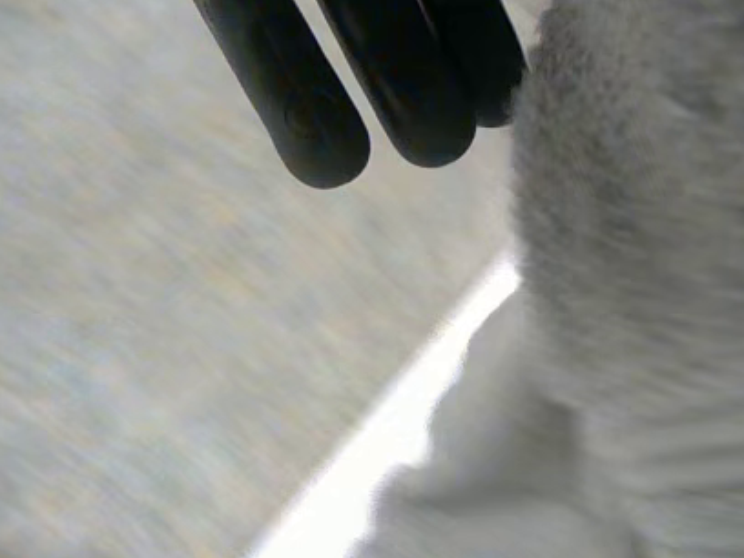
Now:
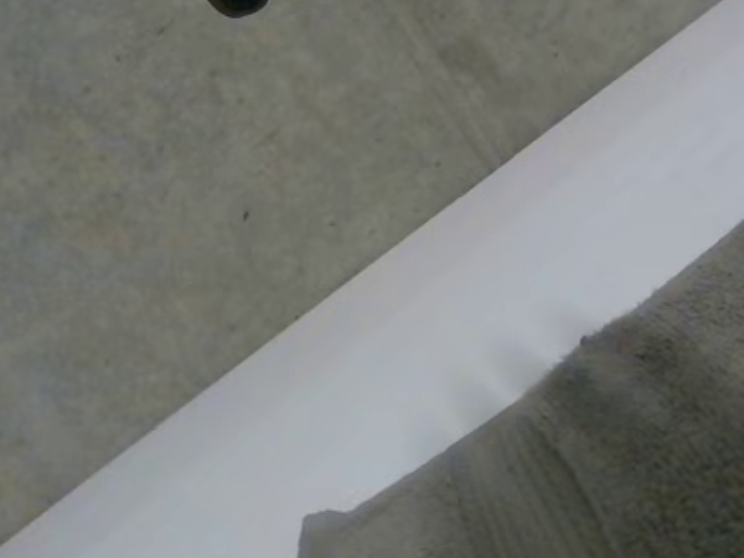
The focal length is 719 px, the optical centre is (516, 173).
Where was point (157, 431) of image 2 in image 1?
[333, 464]
